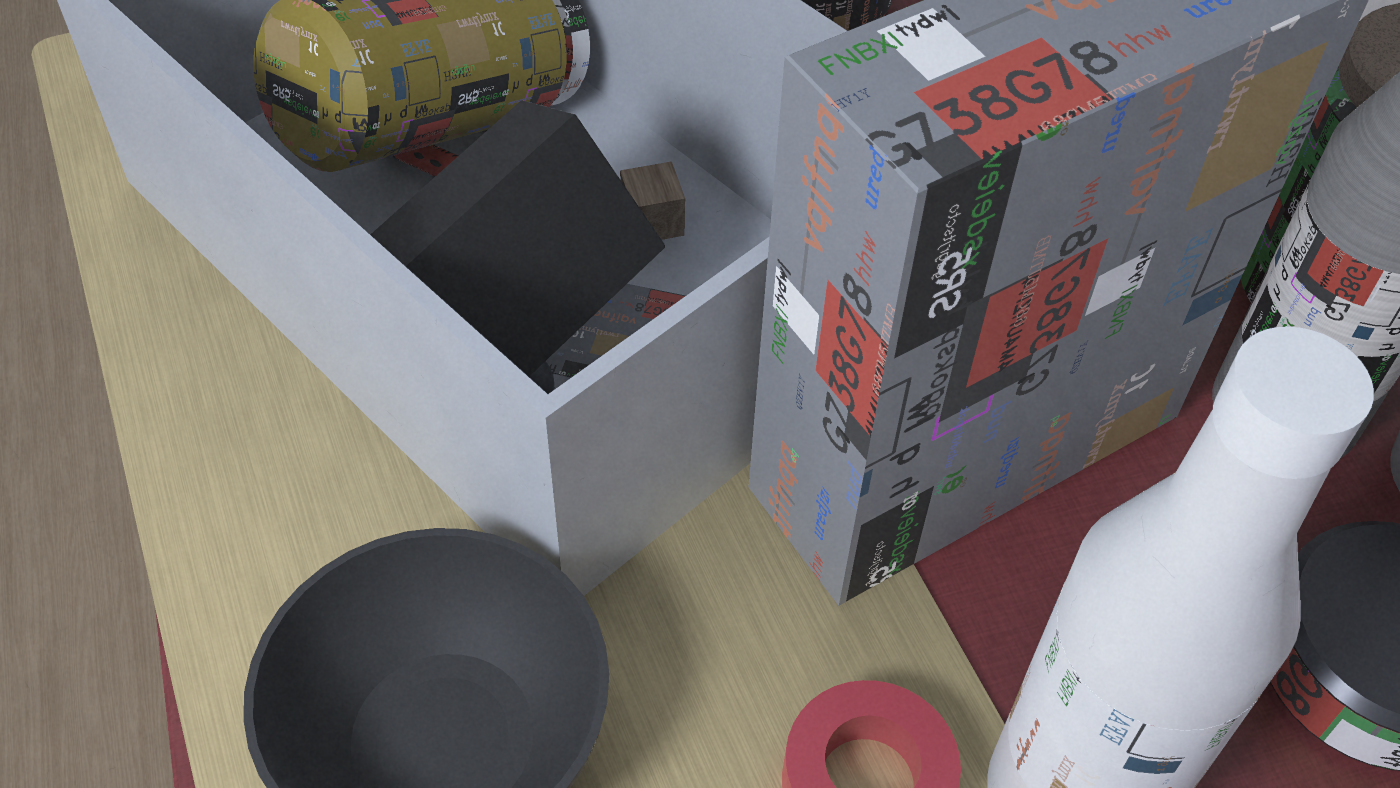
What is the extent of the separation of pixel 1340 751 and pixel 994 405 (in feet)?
0.569

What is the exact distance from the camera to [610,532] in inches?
21.41

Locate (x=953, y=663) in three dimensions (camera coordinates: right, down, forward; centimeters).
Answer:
(9.1, 9.7, 54.7)

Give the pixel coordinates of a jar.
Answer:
(409, 71)

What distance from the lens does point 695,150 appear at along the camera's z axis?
2.257 ft

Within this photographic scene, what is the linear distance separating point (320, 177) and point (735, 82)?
195mm

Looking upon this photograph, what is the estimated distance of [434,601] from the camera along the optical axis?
53.7 centimetres

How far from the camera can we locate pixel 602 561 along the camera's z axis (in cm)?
55.4

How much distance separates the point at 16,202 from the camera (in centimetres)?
188.7

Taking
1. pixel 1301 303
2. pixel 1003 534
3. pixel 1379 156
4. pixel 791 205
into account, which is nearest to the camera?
pixel 791 205

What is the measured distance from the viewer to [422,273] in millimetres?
525

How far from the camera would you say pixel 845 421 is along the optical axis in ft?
1.593

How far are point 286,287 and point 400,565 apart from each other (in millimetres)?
132

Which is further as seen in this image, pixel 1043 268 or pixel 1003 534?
pixel 1003 534

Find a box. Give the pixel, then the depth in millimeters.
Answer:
(1008, 250), 436 millimeters

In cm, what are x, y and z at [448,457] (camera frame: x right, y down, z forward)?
(-9.2, 2.3, 55.8)

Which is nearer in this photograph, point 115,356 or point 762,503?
point 762,503

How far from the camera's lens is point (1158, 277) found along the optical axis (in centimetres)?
50.7

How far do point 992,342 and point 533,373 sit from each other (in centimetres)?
18.9
